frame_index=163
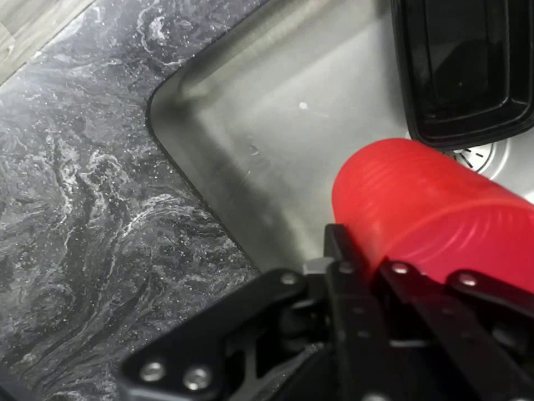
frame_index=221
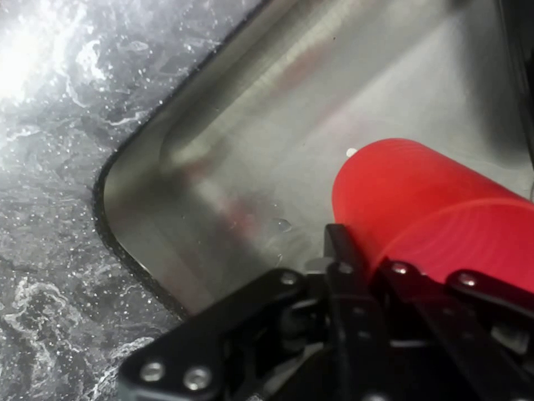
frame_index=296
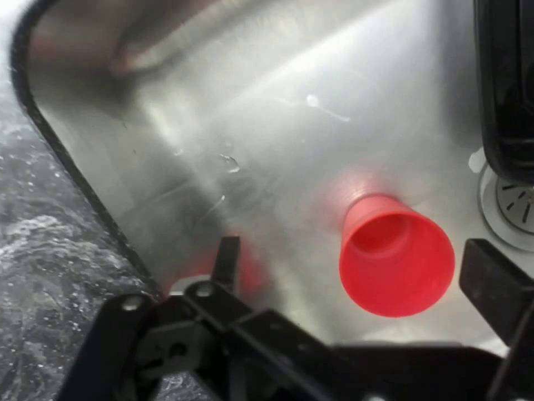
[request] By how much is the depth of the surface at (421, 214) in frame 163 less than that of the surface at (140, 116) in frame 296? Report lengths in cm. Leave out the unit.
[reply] 18.5
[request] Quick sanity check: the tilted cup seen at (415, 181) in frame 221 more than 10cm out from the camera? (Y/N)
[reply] Y
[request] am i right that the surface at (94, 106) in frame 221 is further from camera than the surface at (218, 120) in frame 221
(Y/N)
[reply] N
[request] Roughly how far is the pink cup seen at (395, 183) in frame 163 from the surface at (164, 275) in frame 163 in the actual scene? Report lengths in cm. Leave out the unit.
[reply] 36.1
